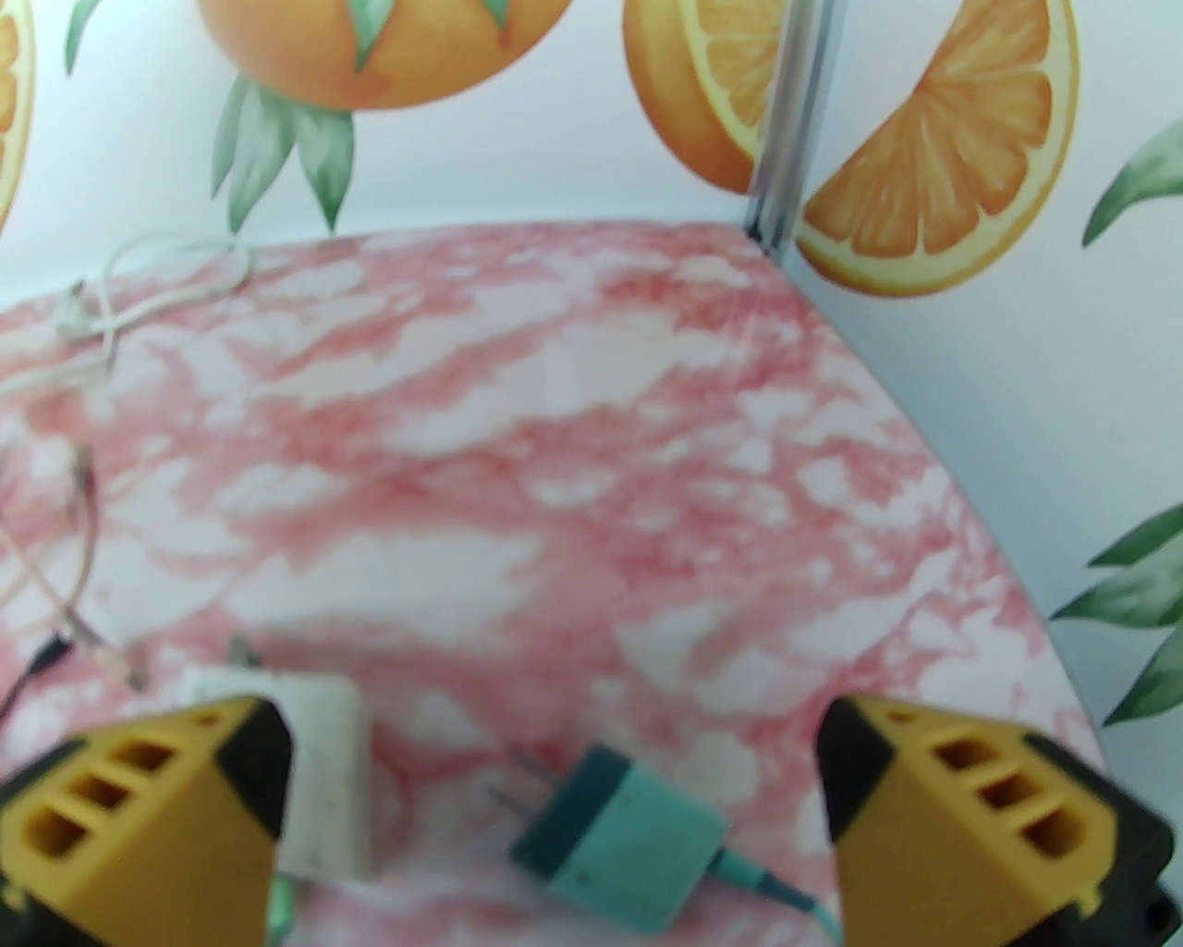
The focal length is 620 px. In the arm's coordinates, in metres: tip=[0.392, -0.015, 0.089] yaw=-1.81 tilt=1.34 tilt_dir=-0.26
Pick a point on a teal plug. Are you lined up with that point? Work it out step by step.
Teal plug: pixel (617, 843)
Spot straight below the gripper: (546, 833)
Offset right in the picture ≈ 0.017 m
Offset up in the picture ≈ -0.003 m
Picture right, in the arm's axes = (cos(yaw), sin(yaw)) = (cos(-1.81), sin(-1.81)) = (-0.237, -0.972)
Picture up, in the arm's axes = (-sin(yaw), cos(yaw)) = (0.972, -0.237)
Move = offset right × picture right + offset up × picture up = 0.017 × (-0.237, -0.972) + (-0.003) × (0.972, -0.237) = (-0.007, -0.016) m
New position = tip + move = (0.392, -0.015) + (-0.007, -0.016) = (0.385, -0.031) m
Length of the move = √((-0.007)² + (-0.016)²) = 0.017 m
Lined up (within 0.02 m)? 0.017 < 0.02, so yes
